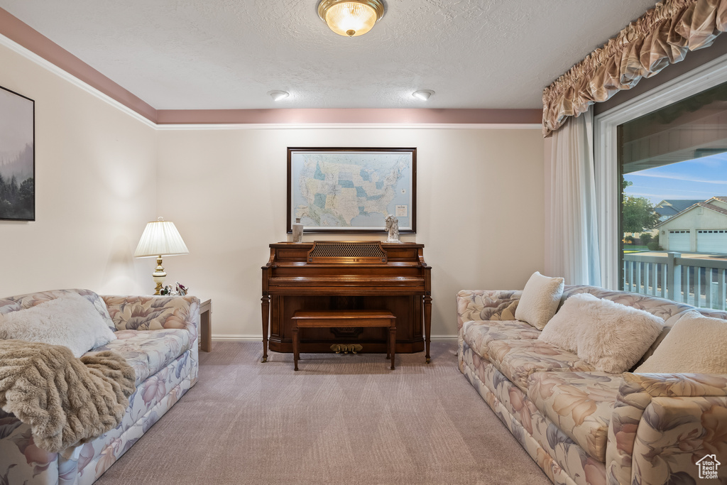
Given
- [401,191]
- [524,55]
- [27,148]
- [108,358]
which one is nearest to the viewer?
[108,358]

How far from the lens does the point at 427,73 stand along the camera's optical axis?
3.14 metres

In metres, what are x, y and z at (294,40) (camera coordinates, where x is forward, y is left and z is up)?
(2.63, 0.47, 1.38)

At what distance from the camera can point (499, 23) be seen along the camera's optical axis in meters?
2.42

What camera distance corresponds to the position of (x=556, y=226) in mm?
3531

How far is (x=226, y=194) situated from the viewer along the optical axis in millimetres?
4055

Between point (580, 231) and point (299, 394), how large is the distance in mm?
2559

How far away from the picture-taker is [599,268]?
10.0ft

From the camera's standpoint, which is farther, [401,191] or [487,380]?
[401,191]

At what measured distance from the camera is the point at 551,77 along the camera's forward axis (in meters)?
3.24

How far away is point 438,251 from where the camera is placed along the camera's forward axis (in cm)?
404

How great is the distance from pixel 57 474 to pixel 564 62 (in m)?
3.85

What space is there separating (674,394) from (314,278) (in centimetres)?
261

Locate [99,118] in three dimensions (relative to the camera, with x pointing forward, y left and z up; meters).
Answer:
(3.11, 2.14, 1.00)

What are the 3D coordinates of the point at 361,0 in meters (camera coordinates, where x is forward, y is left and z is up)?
(2.12, 0.01, 1.33)

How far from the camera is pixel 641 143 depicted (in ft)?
9.46

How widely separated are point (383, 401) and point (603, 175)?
2.52m

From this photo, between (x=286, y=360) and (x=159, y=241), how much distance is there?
1.53 meters

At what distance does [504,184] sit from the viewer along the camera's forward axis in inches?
159

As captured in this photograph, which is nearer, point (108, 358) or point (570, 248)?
point (108, 358)

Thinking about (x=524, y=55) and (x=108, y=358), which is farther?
(x=524, y=55)

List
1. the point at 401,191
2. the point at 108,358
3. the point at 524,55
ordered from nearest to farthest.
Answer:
1. the point at 108,358
2. the point at 524,55
3. the point at 401,191

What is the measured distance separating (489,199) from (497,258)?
2.07 ft
